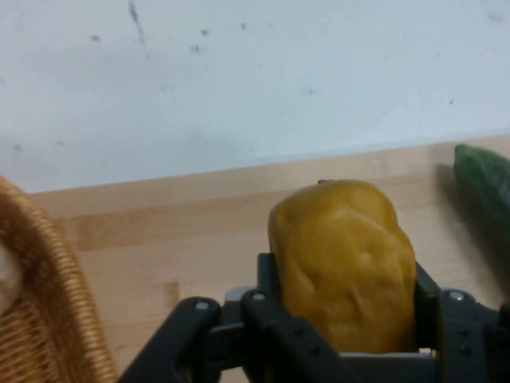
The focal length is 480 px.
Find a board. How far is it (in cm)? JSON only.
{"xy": [183, 231], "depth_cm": 30.9}
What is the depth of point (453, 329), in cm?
10.8
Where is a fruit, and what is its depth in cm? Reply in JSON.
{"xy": [344, 259], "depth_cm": 14.2}
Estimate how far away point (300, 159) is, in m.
0.325
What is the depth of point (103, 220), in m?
0.311
